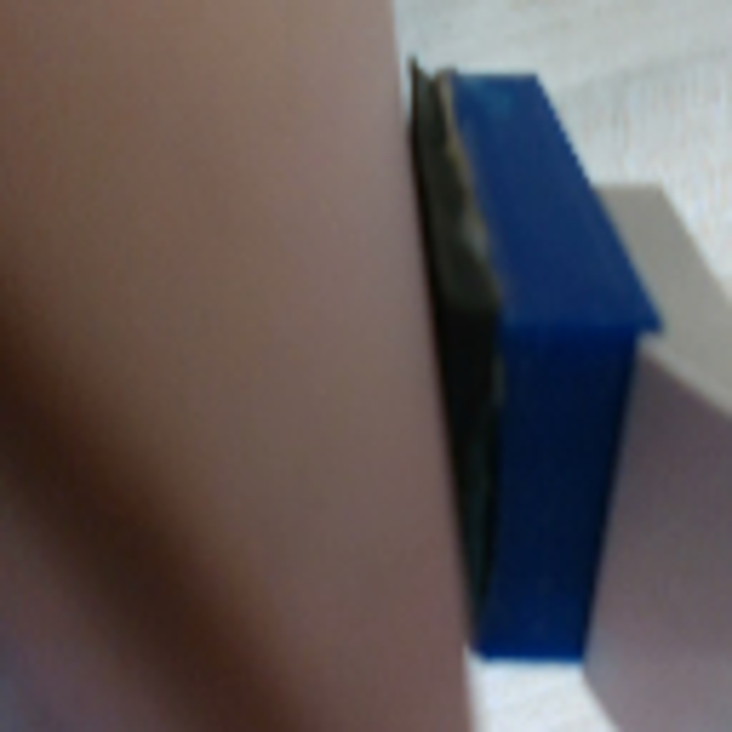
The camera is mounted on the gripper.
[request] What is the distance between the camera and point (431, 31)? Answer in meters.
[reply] ~0.122 m
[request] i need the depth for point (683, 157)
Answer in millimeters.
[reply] ~139 mm
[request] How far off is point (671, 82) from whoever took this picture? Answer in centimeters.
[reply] ~13.4 cm
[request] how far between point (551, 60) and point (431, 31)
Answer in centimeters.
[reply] ~2.3 cm
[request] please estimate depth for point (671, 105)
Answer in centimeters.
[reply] ~13.5 cm
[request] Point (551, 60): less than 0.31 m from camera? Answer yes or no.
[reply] yes
